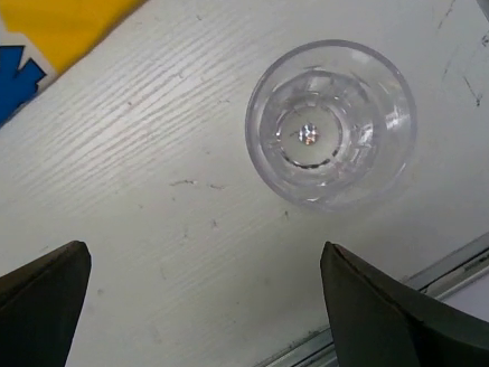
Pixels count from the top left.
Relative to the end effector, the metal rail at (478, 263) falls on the right.
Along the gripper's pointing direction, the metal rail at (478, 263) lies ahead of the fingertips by 78 mm.
